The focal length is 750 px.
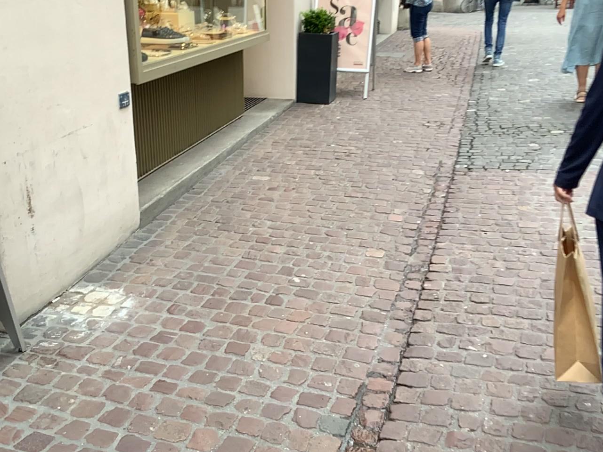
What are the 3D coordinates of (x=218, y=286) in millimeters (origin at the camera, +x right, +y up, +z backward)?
(-381, -278, -3443)

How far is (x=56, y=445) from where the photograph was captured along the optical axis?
232 cm

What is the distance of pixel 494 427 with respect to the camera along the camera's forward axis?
243cm

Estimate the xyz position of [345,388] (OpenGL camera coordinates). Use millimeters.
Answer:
(156, -578, -2684)

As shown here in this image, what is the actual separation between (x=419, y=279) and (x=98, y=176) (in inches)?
63.7

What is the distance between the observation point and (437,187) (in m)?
4.92

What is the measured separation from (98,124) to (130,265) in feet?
2.30

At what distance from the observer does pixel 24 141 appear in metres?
2.93

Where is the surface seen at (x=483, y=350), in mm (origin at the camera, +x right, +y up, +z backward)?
(691, -472, -2897)

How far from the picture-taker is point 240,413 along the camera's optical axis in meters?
2.52

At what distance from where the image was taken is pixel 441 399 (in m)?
2.60

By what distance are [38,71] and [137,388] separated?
135 centimetres

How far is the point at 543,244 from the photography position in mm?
3909

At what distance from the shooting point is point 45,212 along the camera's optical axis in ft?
10.3

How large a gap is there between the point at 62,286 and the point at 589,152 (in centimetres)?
229

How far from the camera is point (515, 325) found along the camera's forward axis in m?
3.06

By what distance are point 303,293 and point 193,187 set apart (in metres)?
1.69
